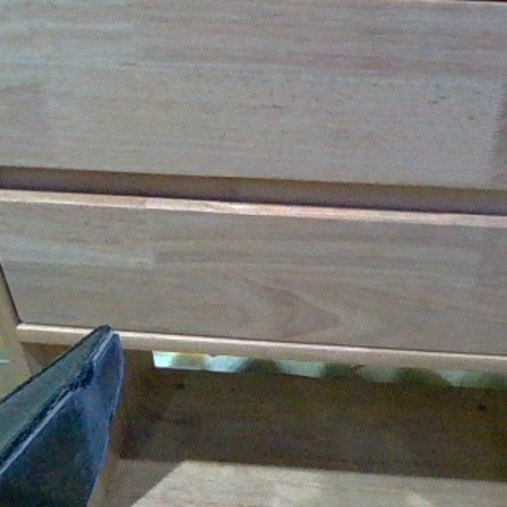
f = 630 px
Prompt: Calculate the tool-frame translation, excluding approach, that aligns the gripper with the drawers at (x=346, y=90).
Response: Right by 0.014 meters, then down by 0.063 meters

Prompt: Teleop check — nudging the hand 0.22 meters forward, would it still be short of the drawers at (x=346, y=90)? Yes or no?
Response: Yes

